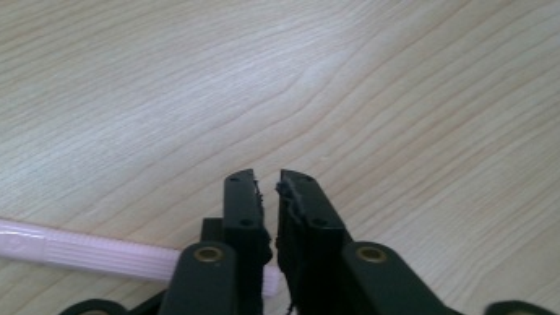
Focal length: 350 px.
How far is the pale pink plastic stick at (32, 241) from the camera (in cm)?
11.7
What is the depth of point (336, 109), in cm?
14.8
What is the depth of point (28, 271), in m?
0.123
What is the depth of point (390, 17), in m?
0.155
